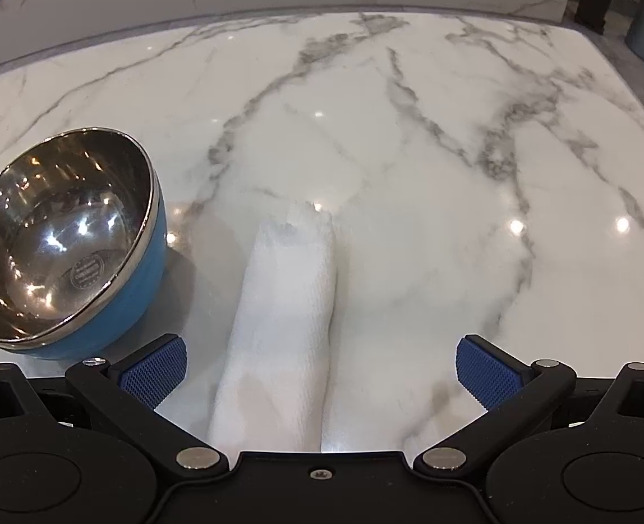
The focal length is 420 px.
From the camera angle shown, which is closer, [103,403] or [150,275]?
[103,403]

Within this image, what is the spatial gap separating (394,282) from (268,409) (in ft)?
0.320

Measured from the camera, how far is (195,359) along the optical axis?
20.9 centimetres

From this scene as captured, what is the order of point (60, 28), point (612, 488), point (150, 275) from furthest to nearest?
1. point (60, 28)
2. point (150, 275)
3. point (612, 488)

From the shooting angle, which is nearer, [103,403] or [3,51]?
[103,403]

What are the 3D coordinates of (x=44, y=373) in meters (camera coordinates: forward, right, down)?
(0.202, -0.162, 0.068)

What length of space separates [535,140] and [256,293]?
0.781 feet

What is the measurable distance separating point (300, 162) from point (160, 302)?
0.424ft

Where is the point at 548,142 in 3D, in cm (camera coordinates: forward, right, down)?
(28.5, 17.8, -9.1)

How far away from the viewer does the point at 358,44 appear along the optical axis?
35.6 centimetres

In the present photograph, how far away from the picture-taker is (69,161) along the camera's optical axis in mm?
206

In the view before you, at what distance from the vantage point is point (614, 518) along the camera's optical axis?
0.125 feet

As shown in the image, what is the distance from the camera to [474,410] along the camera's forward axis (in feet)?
0.626

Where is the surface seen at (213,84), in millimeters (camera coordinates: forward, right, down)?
(329, -94, -151)

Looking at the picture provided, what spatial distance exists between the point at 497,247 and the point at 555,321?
57mm

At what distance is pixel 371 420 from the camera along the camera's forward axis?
0.628 feet

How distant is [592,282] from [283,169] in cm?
21.5

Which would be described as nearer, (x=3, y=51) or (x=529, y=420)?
(x=529, y=420)

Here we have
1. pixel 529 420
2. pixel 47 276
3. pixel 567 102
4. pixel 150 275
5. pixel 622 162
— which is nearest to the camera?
pixel 529 420

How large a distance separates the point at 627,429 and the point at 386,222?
0.202m

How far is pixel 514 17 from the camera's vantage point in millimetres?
1168

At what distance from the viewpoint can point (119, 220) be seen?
0.213 m

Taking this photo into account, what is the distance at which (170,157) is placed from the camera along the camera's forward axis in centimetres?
28.5
